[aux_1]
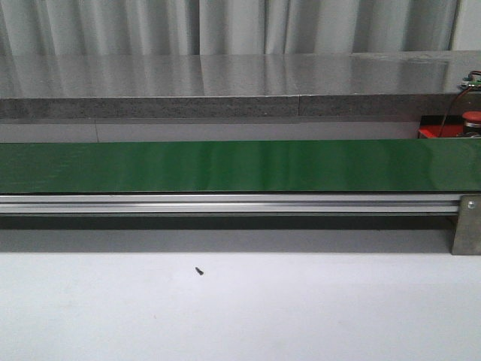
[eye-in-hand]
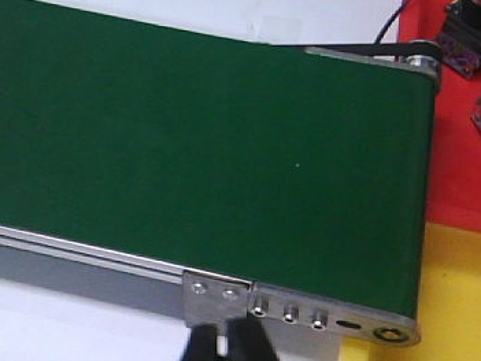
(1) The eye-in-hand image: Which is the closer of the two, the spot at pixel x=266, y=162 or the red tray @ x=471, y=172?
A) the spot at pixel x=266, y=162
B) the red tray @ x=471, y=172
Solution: A
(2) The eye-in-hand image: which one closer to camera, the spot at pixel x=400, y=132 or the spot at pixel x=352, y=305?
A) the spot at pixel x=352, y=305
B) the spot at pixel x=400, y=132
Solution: A
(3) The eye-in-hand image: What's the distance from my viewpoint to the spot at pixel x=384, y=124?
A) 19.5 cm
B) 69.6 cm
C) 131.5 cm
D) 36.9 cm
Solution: D
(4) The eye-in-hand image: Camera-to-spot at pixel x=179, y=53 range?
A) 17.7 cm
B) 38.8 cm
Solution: B
